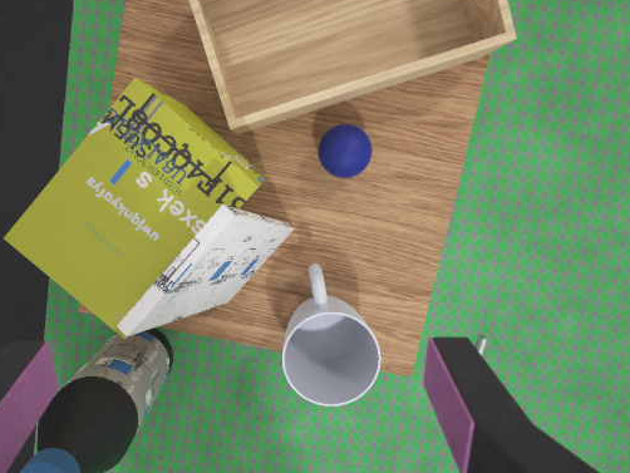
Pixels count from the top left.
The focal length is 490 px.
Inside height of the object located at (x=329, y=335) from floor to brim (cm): 6.8 centimeters
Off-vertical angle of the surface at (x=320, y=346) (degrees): 90 deg
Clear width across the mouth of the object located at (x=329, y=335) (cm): 7.0 centimeters
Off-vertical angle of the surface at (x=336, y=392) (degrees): 3 deg
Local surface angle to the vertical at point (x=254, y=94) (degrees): 90 deg
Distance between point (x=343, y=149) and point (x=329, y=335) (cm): 16.6 centimeters
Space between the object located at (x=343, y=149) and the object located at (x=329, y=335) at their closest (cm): 7.2 centimeters
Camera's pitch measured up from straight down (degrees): 9 deg
